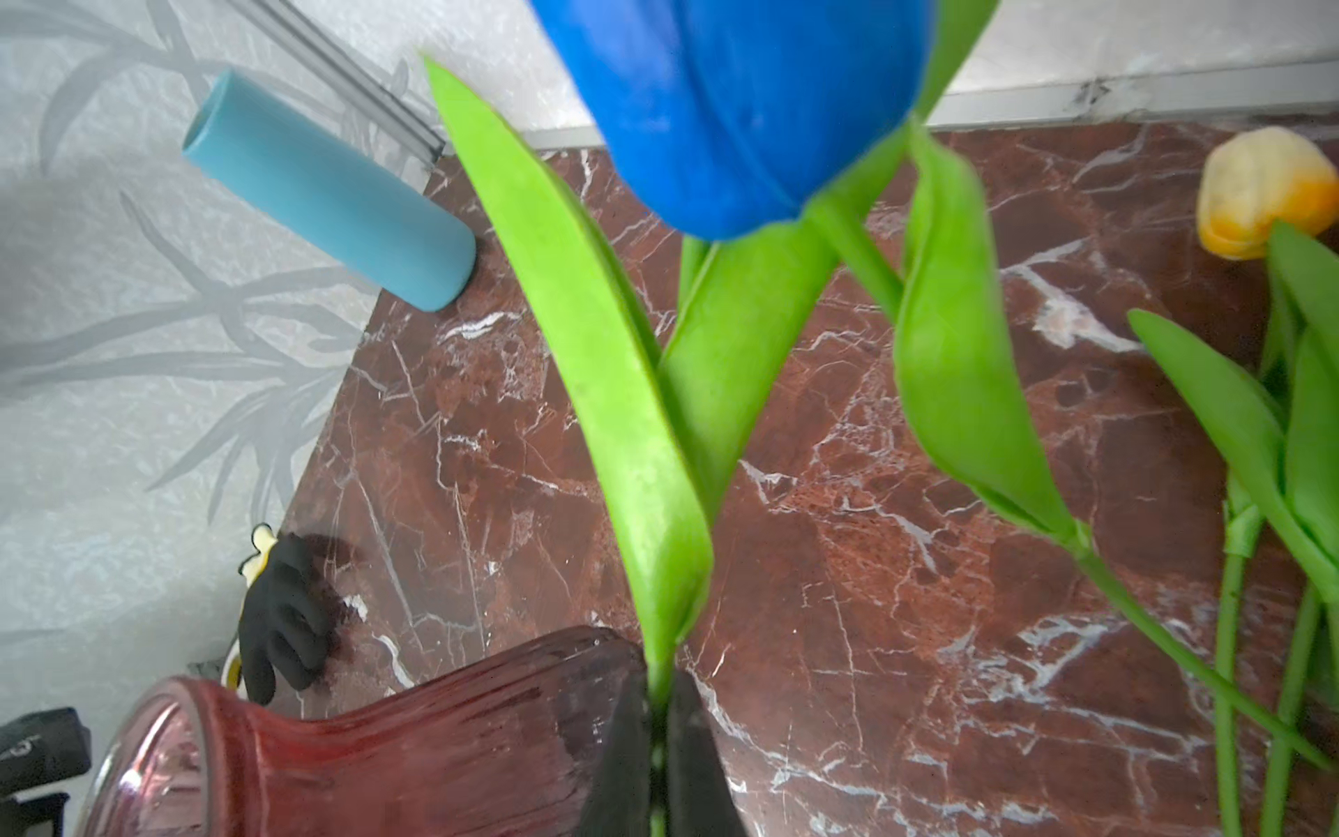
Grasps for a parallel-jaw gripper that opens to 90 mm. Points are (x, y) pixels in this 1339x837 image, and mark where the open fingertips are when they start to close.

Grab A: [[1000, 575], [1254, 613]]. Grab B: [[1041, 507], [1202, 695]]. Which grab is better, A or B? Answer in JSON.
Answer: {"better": "B", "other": "slips"}

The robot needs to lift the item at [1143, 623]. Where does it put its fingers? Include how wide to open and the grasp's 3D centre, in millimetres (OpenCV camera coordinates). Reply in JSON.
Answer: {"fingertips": [[1049, 515], [1188, 683]], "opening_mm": 66, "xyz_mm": [188, 65, 192]}

